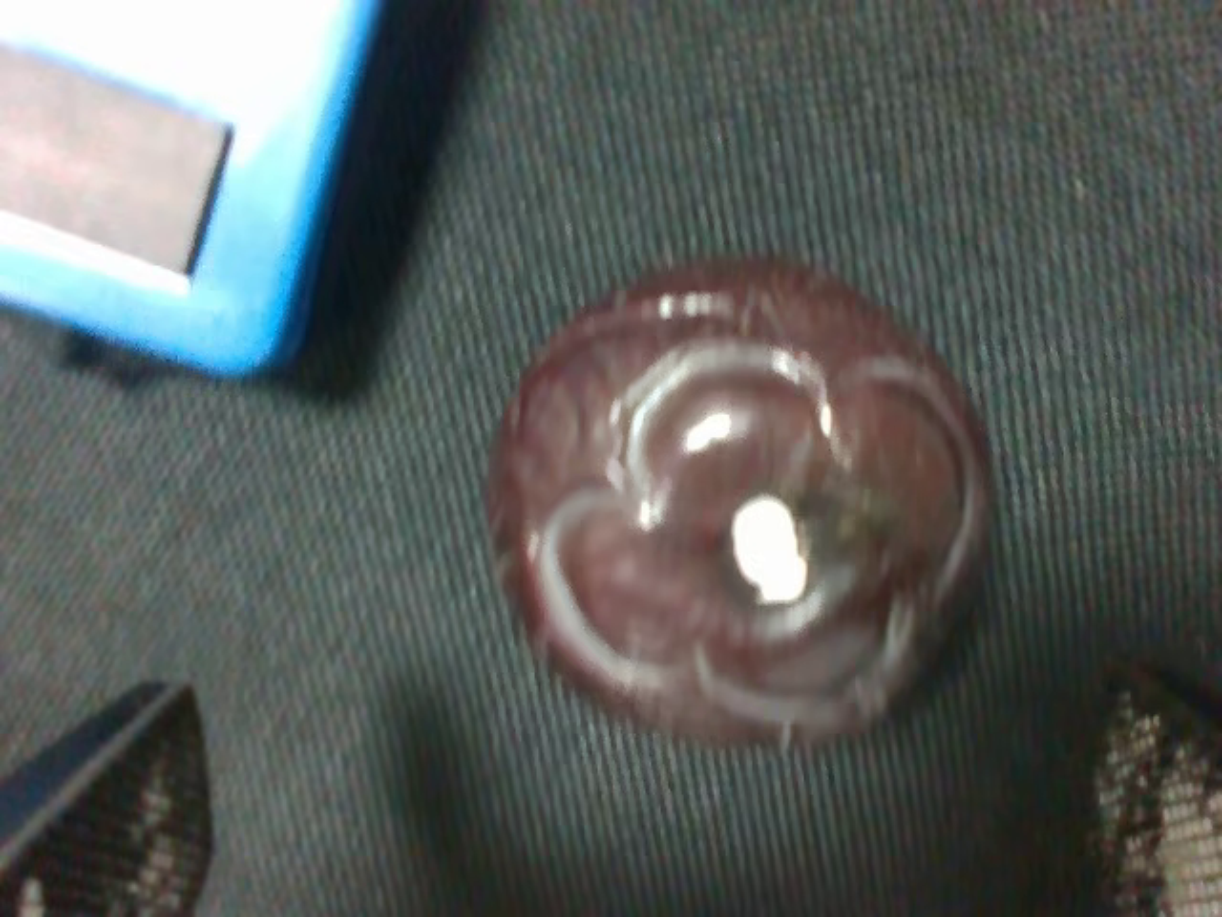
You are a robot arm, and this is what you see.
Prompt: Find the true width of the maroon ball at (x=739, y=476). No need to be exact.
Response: approx. 5 cm

